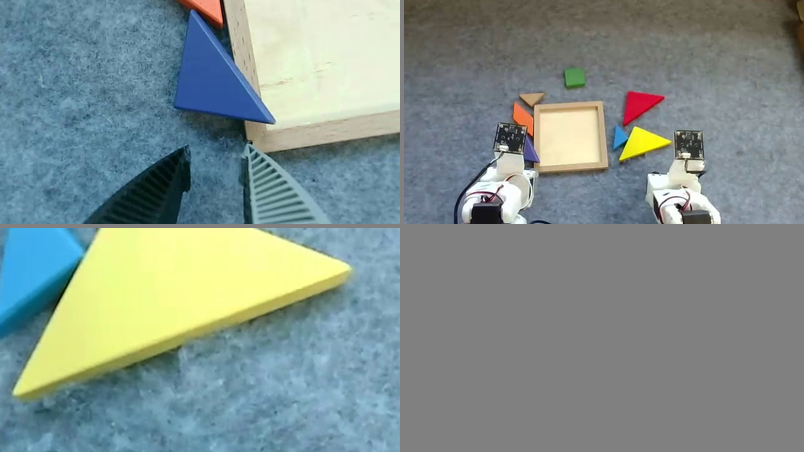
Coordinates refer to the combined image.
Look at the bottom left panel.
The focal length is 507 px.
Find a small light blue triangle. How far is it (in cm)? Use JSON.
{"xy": [34, 252], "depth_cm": 13.8}
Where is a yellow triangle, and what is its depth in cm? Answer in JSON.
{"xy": [169, 274], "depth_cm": 13.3}
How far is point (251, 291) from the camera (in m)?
0.129
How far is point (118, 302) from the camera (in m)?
0.133
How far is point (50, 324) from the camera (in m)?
0.134
